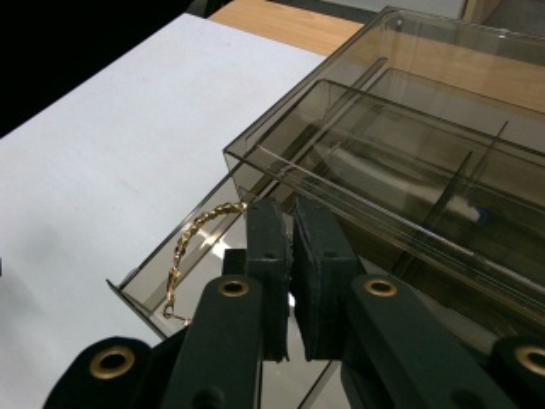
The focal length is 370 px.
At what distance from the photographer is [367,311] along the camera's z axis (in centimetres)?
6.6

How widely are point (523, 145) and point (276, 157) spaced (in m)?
0.145

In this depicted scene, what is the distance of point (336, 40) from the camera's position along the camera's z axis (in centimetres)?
41.6

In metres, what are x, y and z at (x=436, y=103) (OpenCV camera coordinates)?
(0.096, -0.060, 0.222)

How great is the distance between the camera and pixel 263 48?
38.5 centimetres

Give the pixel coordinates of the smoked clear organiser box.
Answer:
[404, 161]

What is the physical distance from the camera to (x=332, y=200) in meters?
0.134

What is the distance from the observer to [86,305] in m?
0.235

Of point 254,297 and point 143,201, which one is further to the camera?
point 143,201

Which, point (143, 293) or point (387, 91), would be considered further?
point (387, 91)

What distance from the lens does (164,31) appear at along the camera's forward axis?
0.436m

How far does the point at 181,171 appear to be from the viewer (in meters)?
0.296

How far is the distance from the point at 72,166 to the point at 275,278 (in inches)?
11.84

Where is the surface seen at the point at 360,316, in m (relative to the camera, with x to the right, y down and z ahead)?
(0.016, 0.020, 0.068)

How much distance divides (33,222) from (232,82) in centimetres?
21.4

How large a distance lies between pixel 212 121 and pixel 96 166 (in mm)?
108

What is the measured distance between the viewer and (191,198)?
277 millimetres

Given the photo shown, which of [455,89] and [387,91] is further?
[387,91]
